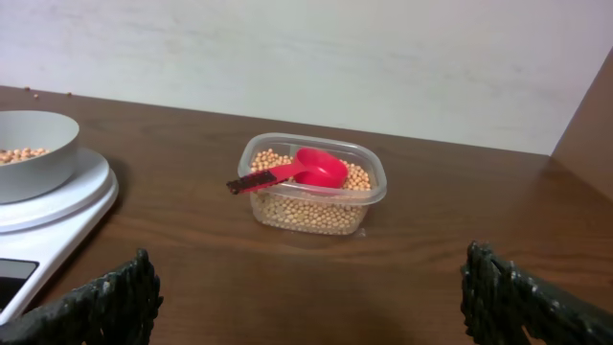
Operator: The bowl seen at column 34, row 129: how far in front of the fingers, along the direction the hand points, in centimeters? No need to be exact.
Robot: In the pointing direction, the distance still to close between the jaws and the bowl seen at column 34, row 129 is 24 centimeters.
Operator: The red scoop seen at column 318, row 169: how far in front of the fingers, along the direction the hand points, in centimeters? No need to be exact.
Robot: In the pointing direction, the distance still to close between the jaws and the red scoop seen at column 318, row 169 is 25 centimeters.
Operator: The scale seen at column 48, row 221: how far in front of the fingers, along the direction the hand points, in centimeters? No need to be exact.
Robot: In the pointing direction, the distance still to close between the jaws and the scale seen at column 48, row 221 is 16 centimeters.
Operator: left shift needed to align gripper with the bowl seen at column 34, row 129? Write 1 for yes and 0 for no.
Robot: 1
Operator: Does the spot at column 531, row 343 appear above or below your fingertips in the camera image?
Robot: In the camera image, the spot at column 531, row 343 is below the fingertips.
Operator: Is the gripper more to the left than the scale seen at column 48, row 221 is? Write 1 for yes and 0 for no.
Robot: 0
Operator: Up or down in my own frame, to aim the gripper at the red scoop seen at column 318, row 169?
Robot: In the tool frame, the vertical direction toward the red scoop seen at column 318, row 169 is down.
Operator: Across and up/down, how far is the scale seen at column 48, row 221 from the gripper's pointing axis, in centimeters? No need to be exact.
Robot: Aligning the claw with the scale seen at column 48, row 221 in the tool frame takes 23 centimeters left and 9 centimeters down.
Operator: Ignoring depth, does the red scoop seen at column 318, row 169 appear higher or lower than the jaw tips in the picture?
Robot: In the picture, the red scoop seen at column 318, row 169 appears higher than the jaw tips.
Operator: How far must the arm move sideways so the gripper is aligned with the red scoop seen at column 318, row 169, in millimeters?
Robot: The left/right gap between the gripper fingers and the red scoop seen at column 318, row 169 measures 15 millimeters right.
